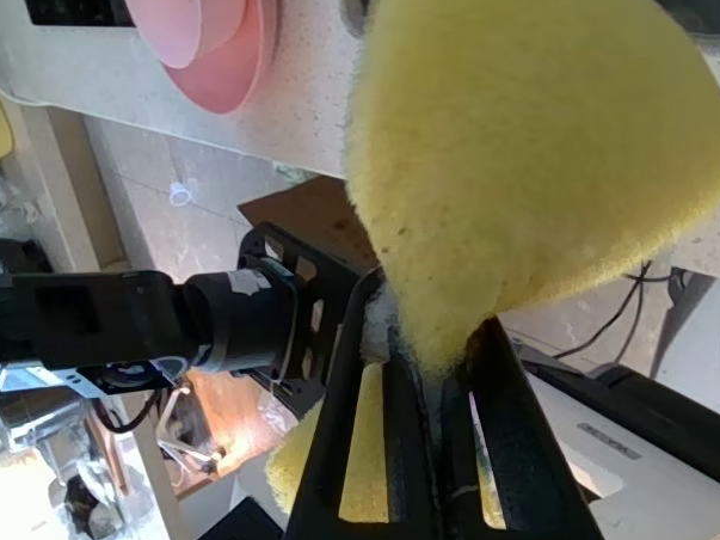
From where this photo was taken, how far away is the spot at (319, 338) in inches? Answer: Approximately 25.8 inches.
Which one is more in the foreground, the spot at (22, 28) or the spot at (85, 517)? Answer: The spot at (22, 28).
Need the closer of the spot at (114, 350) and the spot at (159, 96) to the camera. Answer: The spot at (114, 350).
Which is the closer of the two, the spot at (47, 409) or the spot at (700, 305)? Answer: The spot at (700, 305).
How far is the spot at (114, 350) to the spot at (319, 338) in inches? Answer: Approximately 7.4 inches.
